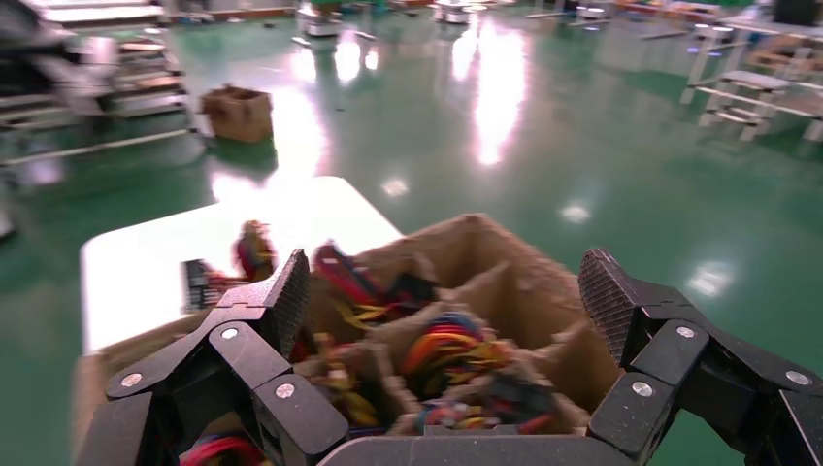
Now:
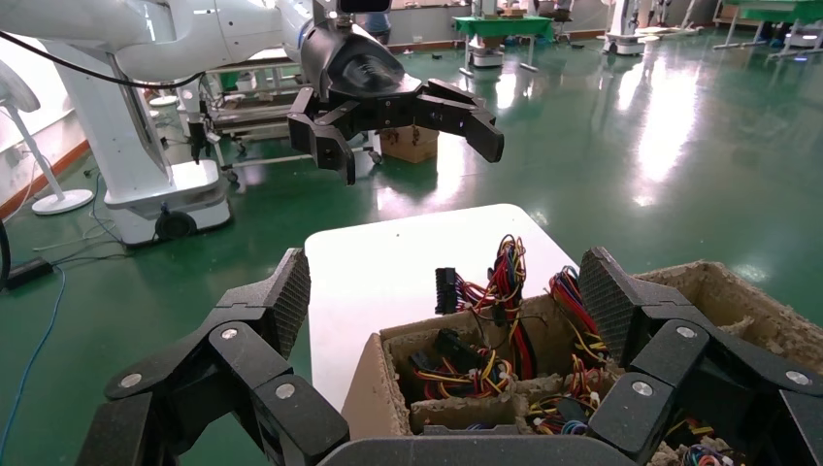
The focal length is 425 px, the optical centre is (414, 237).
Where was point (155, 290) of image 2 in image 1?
out of view
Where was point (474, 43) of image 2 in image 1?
[307, 10]
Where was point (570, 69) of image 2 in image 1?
[407, 37]
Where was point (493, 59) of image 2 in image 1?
[329, 28]
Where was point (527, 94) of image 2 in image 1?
[368, 63]
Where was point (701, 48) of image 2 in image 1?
[518, 17]
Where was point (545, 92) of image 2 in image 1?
[386, 61]
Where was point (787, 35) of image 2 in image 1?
[578, 7]
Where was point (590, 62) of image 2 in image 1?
[425, 30]
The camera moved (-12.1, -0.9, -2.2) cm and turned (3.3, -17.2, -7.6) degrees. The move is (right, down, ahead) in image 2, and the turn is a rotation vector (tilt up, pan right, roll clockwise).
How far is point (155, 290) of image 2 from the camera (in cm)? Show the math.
In image 1: out of view, so can't triangulate
Depth by eye ~ 202.4 cm
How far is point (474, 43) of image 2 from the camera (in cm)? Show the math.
In image 1: (307, 10)
Lens distortion: small
Without the rotation = (307, 10) rotated by (-3.3, 17.2, 7.6) degrees = (465, 41)
Parallax in x = 465 - 474 = -9 px, too small to triangulate
Depth by eye ~ 600.3 cm
